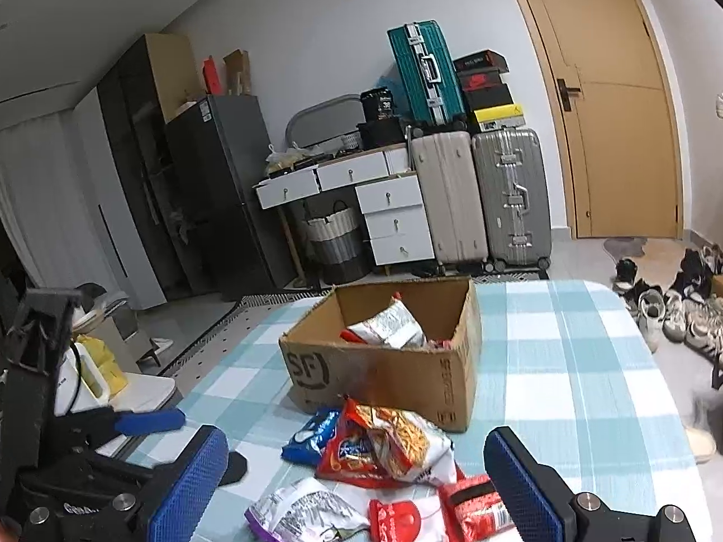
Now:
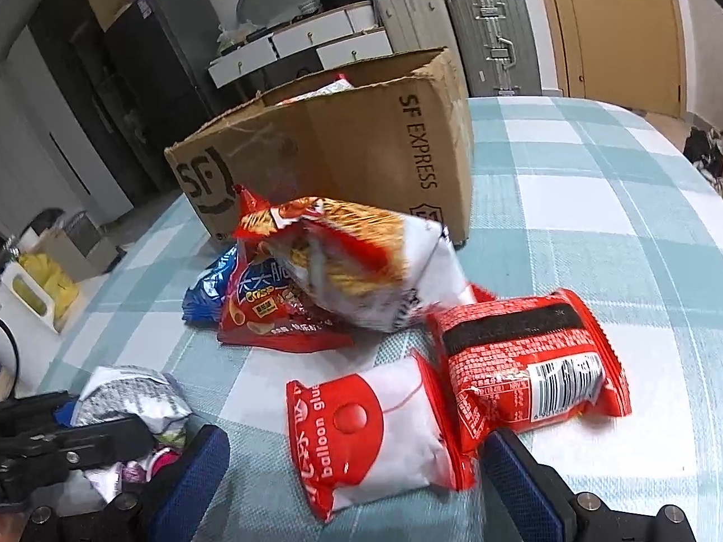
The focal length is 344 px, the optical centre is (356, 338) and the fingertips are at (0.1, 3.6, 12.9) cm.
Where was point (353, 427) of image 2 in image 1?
[407, 523]
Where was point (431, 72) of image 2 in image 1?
[458, 344]
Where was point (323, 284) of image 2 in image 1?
[387, 460]
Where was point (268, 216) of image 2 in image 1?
[366, 419]
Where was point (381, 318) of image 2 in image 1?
[410, 478]
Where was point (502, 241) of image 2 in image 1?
[488, 428]
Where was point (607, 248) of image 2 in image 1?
[553, 430]
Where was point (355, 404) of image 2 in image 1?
[408, 514]
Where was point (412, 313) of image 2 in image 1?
[425, 478]
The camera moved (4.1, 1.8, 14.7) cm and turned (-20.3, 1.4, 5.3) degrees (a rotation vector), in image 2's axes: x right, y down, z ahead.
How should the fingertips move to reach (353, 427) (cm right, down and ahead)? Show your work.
Same point in image 1: (407, 523)
Lens distortion: too large to triangulate
Estimated depth ≈ 11.4 cm
Right of the camera = (x − centre x) × depth ÷ focal length = (353 − 356) × 11.4 ÷ 344 = -0.1 cm
Down from the camera = (y − centre y) × depth ÷ focal length = (427 − 338) × 11.4 ÷ 344 = 2.9 cm
Offset = (right, down, depth) − fingertips = (-0.1, 2.9, 11.4) − (0.1, 3.6, 12.9) = (-0.2, -0.7, -1.5) cm
Between the fingers? yes
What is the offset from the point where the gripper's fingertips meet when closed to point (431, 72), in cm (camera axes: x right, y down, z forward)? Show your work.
Same point in image 1: (458, 344)
Lens distortion: too large to triangulate
Estimated depth ≈ 11.8 cm
Right of the camera ≈ 3.4 cm
Down from the camera ≈ -12.0 cm
Offset = (right, down, depth) − fingertips = (3.4, -12.0, 11.8) − (0.1, 3.6, 12.9) = (3.3, -15.6, -1.1) cm
Between the fingers? no
